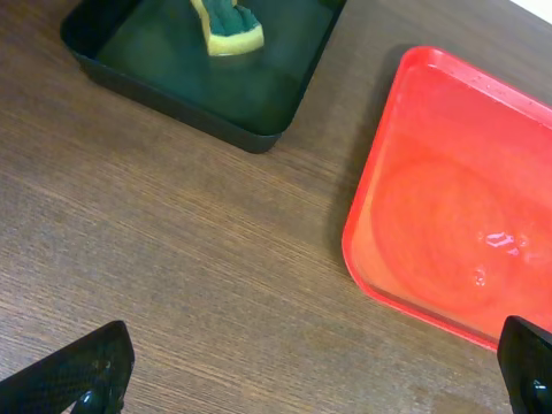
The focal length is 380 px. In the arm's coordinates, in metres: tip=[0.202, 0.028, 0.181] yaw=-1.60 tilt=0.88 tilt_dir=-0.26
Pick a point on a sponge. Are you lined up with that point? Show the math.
Sponge: pixel (231, 27)
Spot straight below the gripper: (241, 354)
Offset right in the image: about -0.036 m
Offset up in the image: about 0.276 m
Image right, in the arm's axes = (cos(yaw), sin(yaw)) = (cos(-1.60), sin(-1.60)) = (-0.029, -1.000)
Image up, in the arm's axes = (-sin(yaw), cos(yaw)) = (1.000, -0.029)
Move = offset right * image right + offset up * image up = -0.036 * (-0.029, -1.000) + 0.276 * (1.000, -0.029) = (0.277, 0.028) m
New position = tip + move = (0.202, 0.028) + (0.277, 0.028) = (0.479, 0.056) m
Length of the move = sqrt(0.277^2 + 0.028^2) = 0.278 m
Lined up (within 0.02 m)? 0.278 >= 0.02, so no
